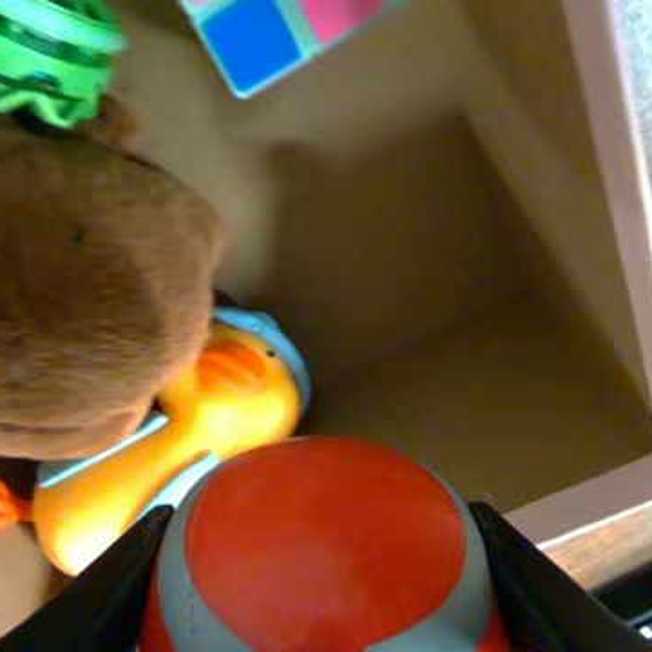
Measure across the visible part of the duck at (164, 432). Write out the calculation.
Actual size ≈ 9.3 cm
Opposite edges: (33, 524), (292, 344)
Apparent size = √((292 − 33)² + (524 − 344)²) = 315 px
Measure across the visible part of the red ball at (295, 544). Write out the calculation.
Actual size ≈ 4.2 cm
Opposite edges: (163, 544), (480, 544)
Apparent size = 480 − 163 = 317 px
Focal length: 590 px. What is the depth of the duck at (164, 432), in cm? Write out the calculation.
Distance = focal length × actual size ÷ apparent size = 590 × 9.3 ÷ 315 = 17.4 cm
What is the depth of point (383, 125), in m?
0.187
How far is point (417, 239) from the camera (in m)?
0.208
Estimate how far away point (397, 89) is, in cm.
18.2
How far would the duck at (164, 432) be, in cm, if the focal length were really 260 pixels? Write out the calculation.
Distance = focal length × actual size ÷ apparent size = 260 × 9.3 ÷ 315 = 7.7 cm
